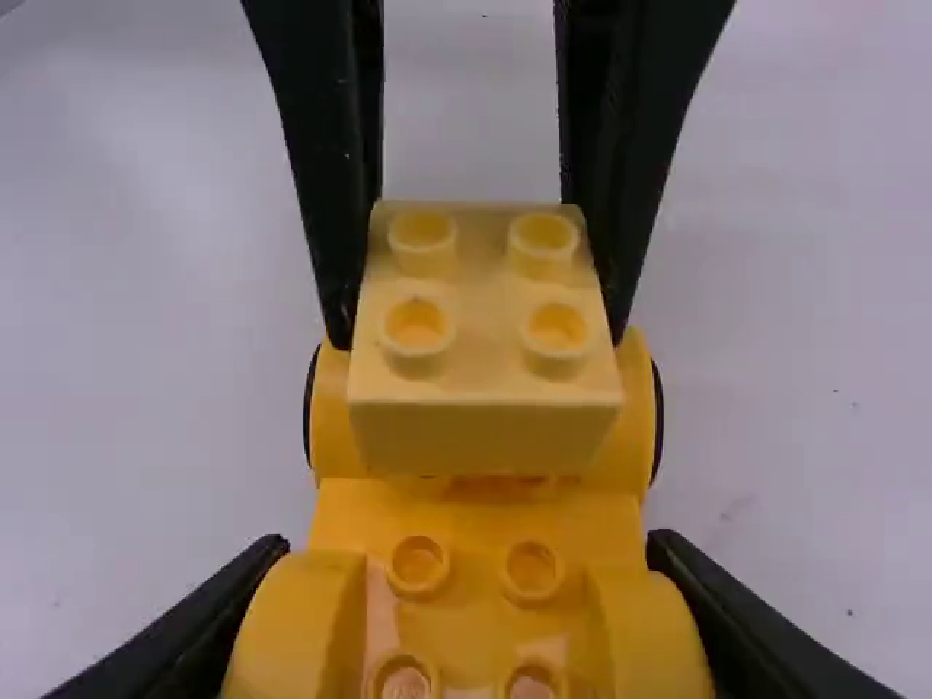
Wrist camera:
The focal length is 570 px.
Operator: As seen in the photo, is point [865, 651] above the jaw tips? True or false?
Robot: False.
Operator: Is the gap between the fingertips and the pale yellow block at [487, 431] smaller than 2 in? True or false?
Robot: True.
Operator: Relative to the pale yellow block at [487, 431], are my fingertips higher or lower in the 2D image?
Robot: Lower.
